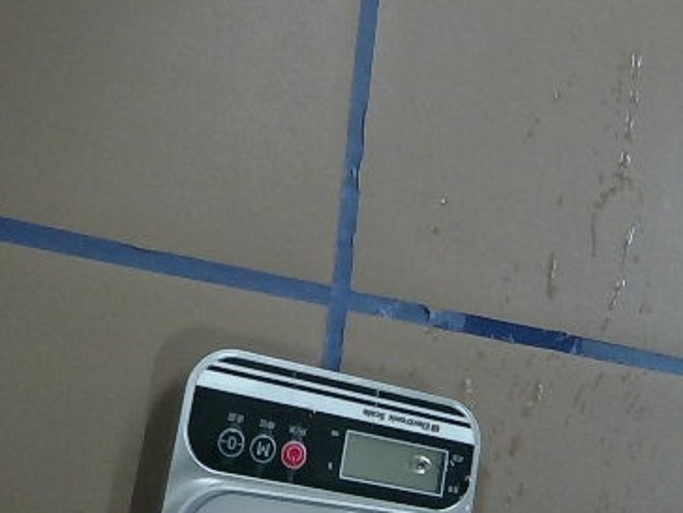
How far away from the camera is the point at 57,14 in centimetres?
37.5

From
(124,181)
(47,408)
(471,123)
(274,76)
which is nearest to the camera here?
(47,408)

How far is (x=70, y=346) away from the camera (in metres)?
0.358

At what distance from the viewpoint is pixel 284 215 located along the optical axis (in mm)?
411

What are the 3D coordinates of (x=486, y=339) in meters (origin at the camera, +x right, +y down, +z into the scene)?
(0.075, 0.043, 0.453)

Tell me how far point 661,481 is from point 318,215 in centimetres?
25.1

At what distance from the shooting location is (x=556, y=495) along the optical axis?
46.0 cm

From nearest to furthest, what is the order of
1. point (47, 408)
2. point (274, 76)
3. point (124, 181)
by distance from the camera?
1. point (47, 408)
2. point (124, 181)
3. point (274, 76)

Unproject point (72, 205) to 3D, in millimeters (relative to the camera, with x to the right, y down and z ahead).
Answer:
(-114, -22, 367)

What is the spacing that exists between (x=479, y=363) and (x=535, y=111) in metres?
0.142

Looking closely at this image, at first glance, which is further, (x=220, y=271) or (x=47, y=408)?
(x=220, y=271)

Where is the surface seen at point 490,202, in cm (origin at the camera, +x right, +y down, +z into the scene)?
(7.7, -2.8, 46.5)

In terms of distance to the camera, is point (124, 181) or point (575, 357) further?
point (575, 357)

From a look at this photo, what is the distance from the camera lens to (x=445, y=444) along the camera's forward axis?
41.0 cm

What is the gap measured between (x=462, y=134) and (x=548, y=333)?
0.377 ft

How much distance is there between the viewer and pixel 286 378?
37.9 centimetres

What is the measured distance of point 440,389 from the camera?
437 mm

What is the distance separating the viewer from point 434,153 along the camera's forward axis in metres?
0.453

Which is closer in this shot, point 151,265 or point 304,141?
point 151,265

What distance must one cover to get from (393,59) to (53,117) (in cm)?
17.3

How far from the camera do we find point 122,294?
371 mm

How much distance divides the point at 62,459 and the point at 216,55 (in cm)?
19.3

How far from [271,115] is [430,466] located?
0.180 m
